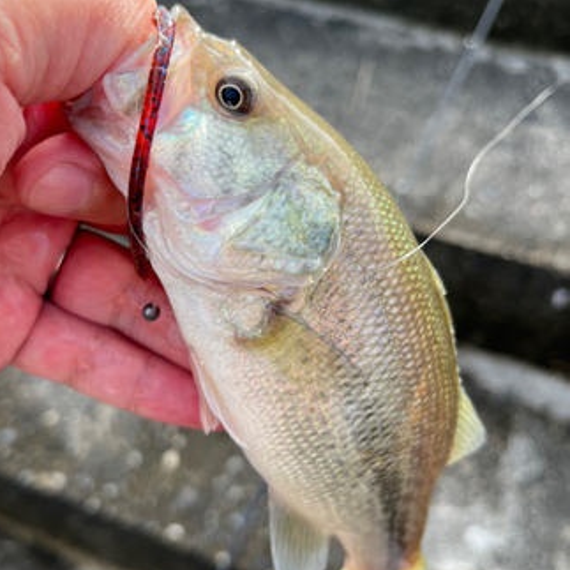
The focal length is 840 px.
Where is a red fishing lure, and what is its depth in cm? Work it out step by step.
Position in the image: (145, 138)
Opposite edges: (138, 272), (163, 7)
Span in pixels = sqrt((163 - 138)**2 + (272 - 7)**2) = 266 px
Physical span ~ 6.8 cm
Distance = focal length * physical span / span in pixels = 840 * 6.8 / 266 = 21.5 cm
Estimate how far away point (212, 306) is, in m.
0.23
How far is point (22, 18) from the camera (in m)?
0.20
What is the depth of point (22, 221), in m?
0.26
